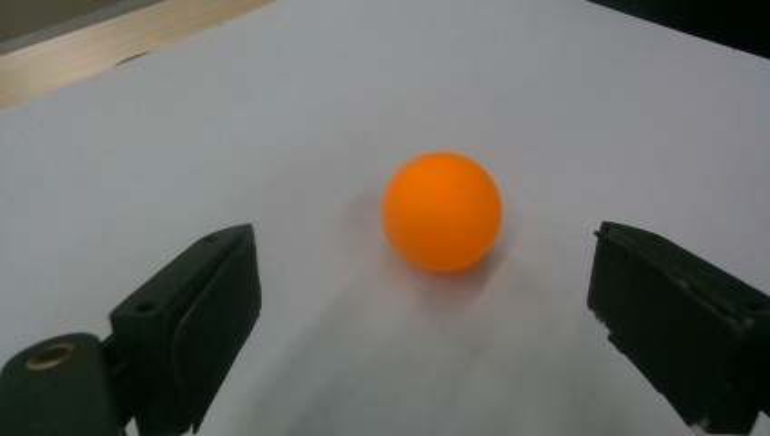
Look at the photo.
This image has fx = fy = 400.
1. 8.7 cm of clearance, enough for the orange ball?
Yes
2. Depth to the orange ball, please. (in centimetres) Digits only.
11.8
